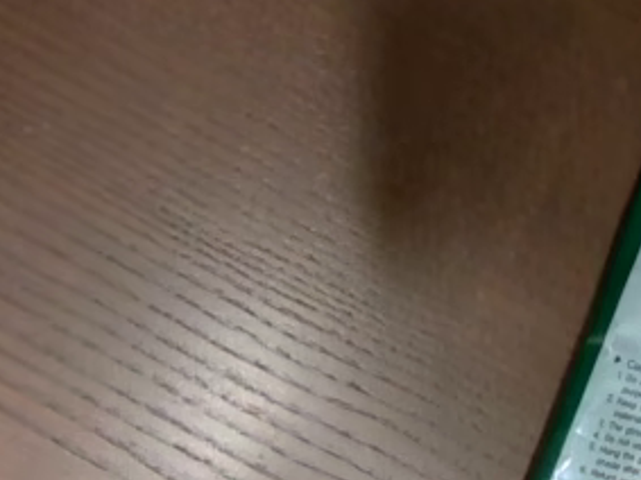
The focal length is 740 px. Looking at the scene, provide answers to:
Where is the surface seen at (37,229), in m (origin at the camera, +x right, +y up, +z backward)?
(-0.072, 0.002, -0.210)

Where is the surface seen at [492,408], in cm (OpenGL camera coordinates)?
(4.8, -4.7, -19.9)

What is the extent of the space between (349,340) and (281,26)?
0.083m

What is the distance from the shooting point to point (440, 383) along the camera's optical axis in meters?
0.200

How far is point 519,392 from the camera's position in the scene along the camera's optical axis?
0.647ft

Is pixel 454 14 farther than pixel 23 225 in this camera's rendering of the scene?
No

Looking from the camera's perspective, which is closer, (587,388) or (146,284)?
(587,388)

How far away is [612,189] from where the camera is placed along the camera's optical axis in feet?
0.611

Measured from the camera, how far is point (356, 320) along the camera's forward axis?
0.201m

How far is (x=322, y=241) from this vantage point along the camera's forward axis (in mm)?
199

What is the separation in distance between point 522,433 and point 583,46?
106 millimetres

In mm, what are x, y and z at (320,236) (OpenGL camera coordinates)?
(1, 1, -199)

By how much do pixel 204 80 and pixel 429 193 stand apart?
0.208ft

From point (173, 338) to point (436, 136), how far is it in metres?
0.089

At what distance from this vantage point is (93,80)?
202 millimetres

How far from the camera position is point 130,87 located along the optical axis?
0.201 m

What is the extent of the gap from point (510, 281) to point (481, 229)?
16 mm

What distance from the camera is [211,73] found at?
7.78 inches

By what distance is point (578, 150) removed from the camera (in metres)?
0.186

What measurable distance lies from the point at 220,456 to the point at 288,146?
88mm
